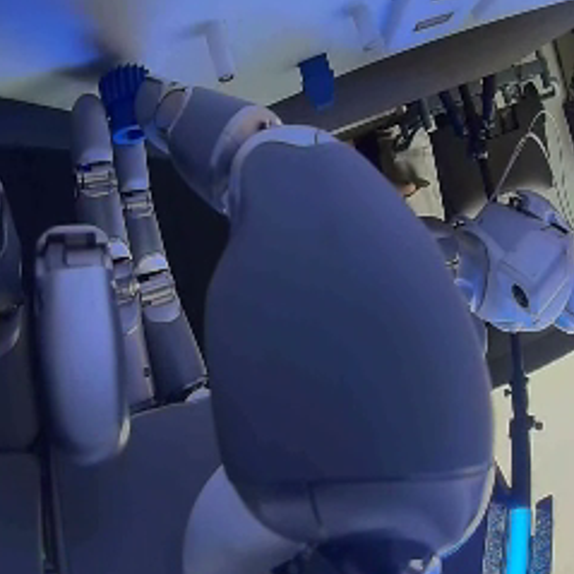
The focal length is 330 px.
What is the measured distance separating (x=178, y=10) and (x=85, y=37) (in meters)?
0.033

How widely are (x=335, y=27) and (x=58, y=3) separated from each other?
13.5 centimetres

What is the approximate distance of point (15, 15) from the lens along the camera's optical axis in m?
0.051

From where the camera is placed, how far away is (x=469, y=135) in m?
0.679

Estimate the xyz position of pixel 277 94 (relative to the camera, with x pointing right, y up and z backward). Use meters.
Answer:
(-0.004, 0.116, -0.227)

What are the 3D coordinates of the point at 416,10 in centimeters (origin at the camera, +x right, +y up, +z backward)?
(7.1, 10.5, -13.3)

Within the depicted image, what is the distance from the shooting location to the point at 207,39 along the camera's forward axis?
0.107 meters

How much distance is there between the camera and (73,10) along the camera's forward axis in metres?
0.062

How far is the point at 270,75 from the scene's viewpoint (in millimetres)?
184

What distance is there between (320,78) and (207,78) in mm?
70

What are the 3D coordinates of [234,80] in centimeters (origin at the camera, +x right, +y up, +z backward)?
(-2.9, 9.8, -17.2)

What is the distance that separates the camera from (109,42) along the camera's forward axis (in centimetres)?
8.5

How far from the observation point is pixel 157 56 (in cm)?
10.9

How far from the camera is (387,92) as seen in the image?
1.220ft

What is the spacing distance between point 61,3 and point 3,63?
3.1cm

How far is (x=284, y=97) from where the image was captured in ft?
0.791
